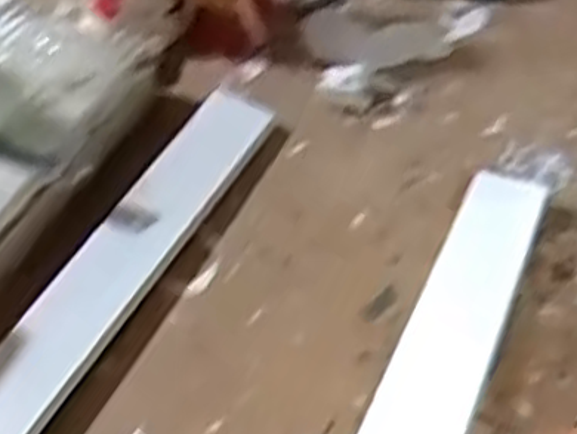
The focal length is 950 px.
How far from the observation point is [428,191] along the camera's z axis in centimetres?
67.8

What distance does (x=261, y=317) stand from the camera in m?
0.63

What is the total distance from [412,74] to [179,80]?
18.4 cm

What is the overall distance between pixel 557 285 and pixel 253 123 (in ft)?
0.81

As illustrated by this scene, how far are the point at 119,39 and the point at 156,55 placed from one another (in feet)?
0.10

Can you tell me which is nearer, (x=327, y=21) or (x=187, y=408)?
(x=187, y=408)

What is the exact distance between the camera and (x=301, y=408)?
598 mm

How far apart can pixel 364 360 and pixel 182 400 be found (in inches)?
4.60

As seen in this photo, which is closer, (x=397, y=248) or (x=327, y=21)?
(x=397, y=248)

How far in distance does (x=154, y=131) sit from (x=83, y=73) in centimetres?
8.9

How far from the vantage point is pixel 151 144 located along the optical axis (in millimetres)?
733

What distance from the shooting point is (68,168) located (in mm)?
628

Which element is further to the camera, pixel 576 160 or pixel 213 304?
pixel 576 160

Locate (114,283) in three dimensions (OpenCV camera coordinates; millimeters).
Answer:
(-113, 43, 631)

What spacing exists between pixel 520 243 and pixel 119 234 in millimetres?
266

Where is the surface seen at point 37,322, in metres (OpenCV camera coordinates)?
(-0.156, 0.065, 0.606)

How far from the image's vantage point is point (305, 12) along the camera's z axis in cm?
79.1

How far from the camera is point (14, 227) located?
24.16 inches

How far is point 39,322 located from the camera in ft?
1.99

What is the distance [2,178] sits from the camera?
627 mm

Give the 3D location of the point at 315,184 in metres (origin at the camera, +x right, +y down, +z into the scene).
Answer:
(0.020, -0.024, 0.694)

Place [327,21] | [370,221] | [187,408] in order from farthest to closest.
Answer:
[327,21] > [370,221] > [187,408]

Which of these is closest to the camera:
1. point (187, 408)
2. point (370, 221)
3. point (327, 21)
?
point (187, 408)
